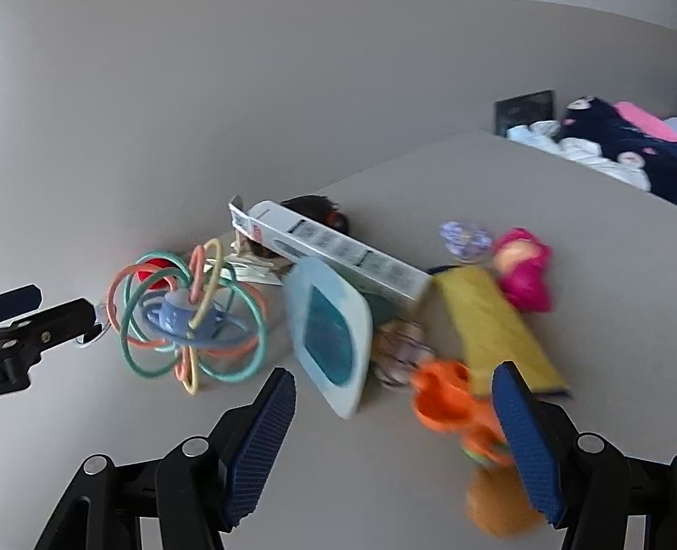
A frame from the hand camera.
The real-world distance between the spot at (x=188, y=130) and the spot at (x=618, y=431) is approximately 435 mm.
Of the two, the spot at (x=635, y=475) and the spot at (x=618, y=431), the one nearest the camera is the spot at (x=635, y=475).
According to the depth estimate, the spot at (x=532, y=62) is 498 mm from the camera.
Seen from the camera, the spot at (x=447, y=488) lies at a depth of 161 mm.
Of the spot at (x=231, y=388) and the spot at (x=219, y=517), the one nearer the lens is the spot at (x=219, y=517).
